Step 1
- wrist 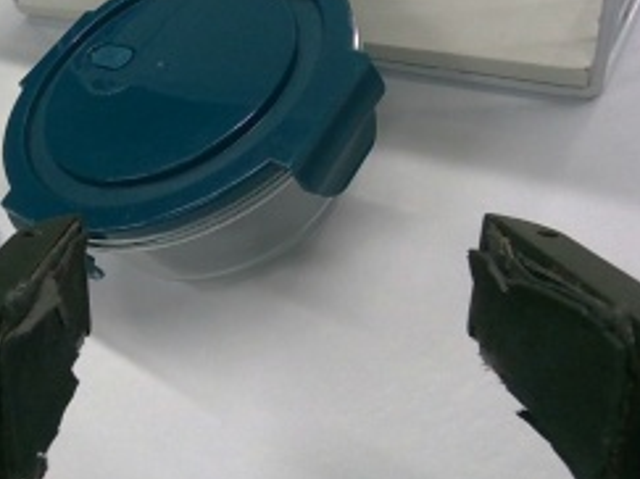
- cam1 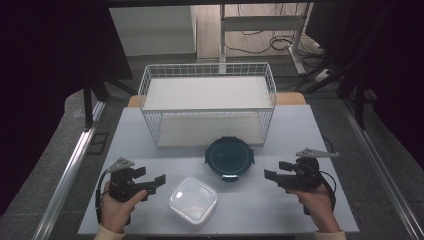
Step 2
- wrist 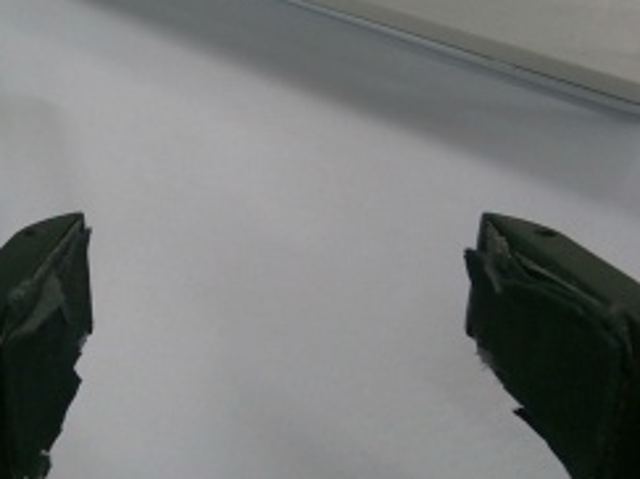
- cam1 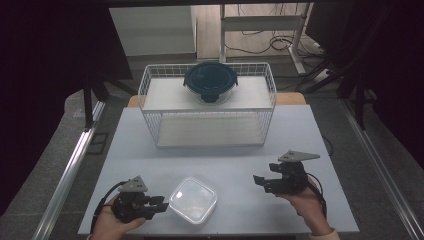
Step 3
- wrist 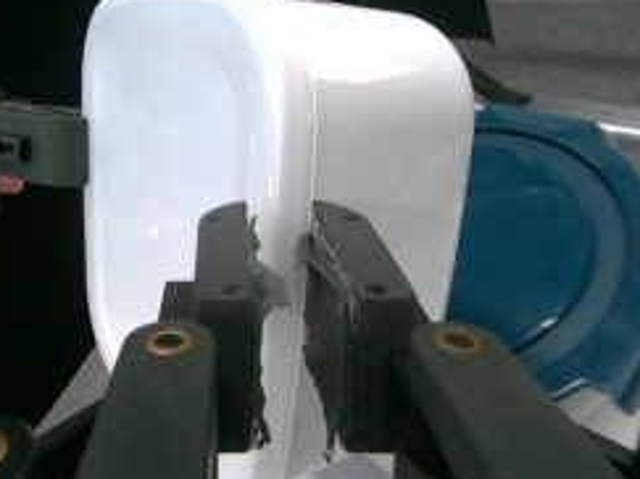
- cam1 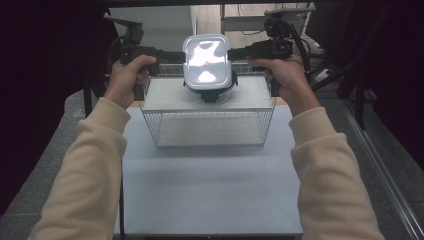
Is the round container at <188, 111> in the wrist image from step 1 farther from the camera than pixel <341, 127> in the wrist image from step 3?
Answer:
Yep
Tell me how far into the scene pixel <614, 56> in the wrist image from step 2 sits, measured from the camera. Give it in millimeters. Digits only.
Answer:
233
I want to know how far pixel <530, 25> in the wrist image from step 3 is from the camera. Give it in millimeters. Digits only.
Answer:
1653
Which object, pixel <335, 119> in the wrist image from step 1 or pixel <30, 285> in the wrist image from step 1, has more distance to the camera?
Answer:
pixel <335, 119> in the wrist image from step 1
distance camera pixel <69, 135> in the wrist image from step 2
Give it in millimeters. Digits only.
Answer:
260
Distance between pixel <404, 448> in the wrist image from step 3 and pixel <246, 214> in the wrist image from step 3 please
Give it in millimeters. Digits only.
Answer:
48
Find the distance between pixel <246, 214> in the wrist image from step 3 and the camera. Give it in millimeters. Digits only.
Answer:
105
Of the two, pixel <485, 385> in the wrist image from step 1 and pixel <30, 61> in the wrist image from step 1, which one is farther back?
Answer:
pixel <30, 61> in the wrist image from step 1
